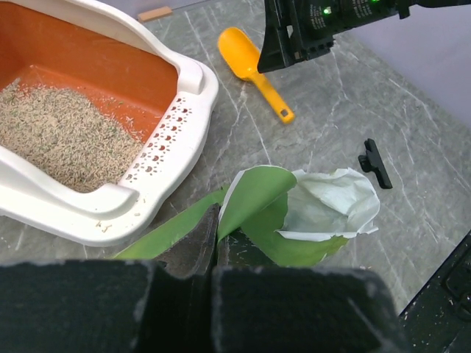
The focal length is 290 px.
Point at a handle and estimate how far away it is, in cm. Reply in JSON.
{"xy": [280, 107], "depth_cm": 51.1}
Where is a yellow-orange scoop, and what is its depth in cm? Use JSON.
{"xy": [238, 49], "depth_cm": 53.6}
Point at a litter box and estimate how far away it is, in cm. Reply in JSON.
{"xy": [82, 45], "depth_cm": 43.9}
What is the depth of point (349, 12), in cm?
32.2
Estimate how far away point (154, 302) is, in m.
0.038
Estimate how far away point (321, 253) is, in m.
0.183
